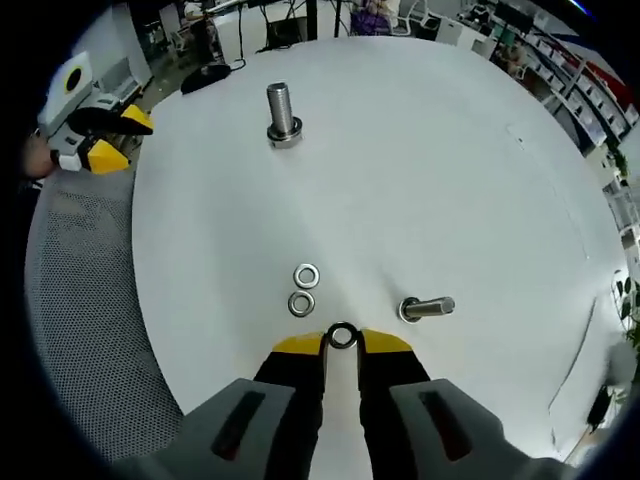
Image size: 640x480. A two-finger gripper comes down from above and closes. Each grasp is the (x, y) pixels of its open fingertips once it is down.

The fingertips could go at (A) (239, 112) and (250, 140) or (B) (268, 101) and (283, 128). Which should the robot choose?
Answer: B

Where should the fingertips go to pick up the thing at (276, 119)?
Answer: [[255, 124], [308, 103]]

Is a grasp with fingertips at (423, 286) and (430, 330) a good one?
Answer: Yes

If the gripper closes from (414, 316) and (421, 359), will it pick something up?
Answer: No

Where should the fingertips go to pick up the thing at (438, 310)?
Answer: [[423, 285], [426, 333]]

